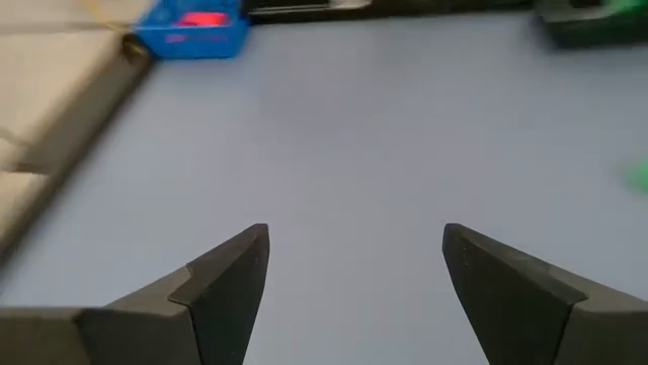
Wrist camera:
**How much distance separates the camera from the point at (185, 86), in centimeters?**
Around 47.1 cm.

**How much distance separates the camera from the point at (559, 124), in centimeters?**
Around 34.1 cm.

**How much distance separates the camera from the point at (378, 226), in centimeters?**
Around 29.9 cm.

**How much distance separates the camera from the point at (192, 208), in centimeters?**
Around 33.9 cm.

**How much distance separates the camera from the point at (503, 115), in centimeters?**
Around 35.9 cm.

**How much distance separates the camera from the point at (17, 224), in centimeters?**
Around 33.8 cm.

